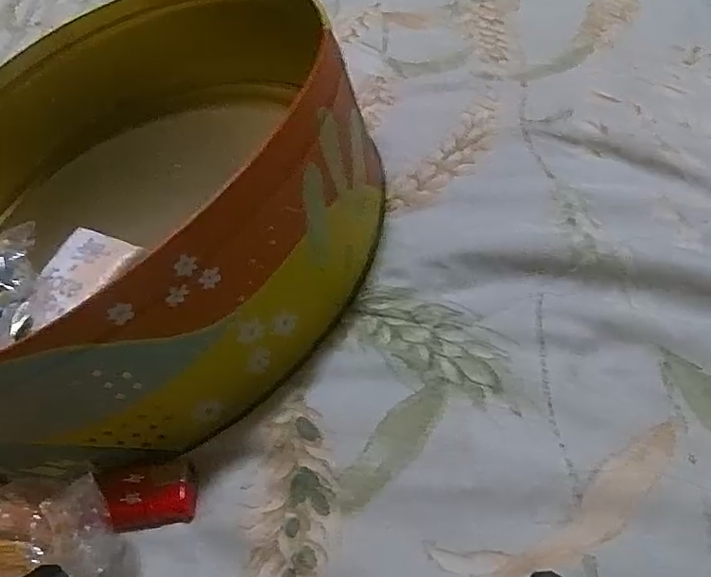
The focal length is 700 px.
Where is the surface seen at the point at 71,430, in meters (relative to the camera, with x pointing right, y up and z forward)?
(-0.098, -0.047, 0.226)

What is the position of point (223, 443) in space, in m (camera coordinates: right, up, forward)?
(-0.047, -0.055, 0.246)

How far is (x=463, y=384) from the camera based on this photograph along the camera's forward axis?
0.230 meters

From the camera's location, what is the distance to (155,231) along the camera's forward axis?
332 mm

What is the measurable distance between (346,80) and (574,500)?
0.175 meters

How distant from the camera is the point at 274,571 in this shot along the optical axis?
205 millimetres

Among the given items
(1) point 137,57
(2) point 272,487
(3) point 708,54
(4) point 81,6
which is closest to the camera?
(2) point 272,487

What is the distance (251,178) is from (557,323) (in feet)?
0.369

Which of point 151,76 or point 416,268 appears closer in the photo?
point 416,268

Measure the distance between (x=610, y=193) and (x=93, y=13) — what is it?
0.295 m

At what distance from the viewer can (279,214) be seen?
0.758ft

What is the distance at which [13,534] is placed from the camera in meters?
0.190

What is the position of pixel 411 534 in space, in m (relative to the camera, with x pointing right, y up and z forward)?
(0.017, -0.071, 0.196)

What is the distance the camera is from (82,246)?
0.971ft

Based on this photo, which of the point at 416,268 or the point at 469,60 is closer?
the point at 416,268

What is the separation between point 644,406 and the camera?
206mm

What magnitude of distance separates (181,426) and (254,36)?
21.9 cm

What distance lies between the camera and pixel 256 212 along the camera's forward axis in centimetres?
22.2

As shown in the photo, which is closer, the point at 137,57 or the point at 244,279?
the point at 244,279

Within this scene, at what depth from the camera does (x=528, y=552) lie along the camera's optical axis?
0.179 metres

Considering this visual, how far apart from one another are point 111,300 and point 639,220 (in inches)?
7.43

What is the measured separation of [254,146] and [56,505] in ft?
0.697

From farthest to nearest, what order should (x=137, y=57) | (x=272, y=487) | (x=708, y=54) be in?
(x=137, y=57)
(x=708, y=54)
(x=272, y=487)
